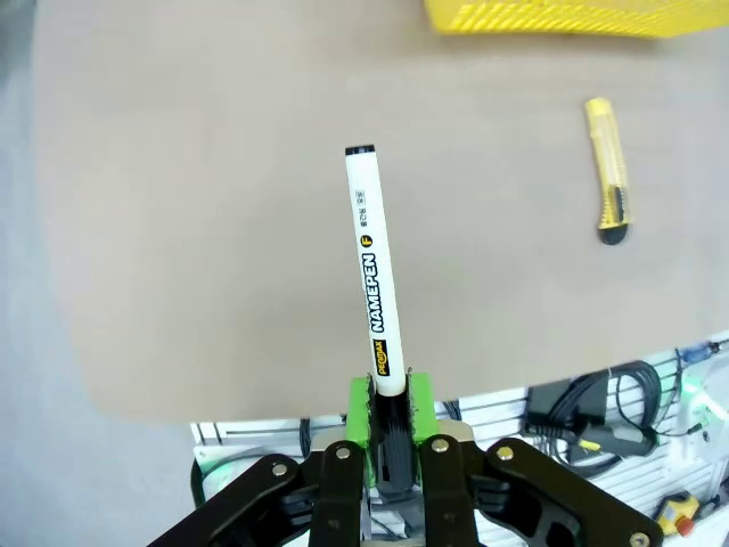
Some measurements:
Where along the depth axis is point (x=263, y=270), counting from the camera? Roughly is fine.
It's 39 centimeters away.

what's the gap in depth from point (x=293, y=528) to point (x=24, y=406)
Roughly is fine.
by 137 centimeters

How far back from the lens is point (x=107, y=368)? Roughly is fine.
Point (x=107, y=368) sits about 42 centimeters away.

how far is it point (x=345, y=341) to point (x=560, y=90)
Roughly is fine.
approx 33 centimeters

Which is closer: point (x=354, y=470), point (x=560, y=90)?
That's point (x=354, y=470).

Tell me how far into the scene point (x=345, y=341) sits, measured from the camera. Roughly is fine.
Estimated at 40 centimeters.

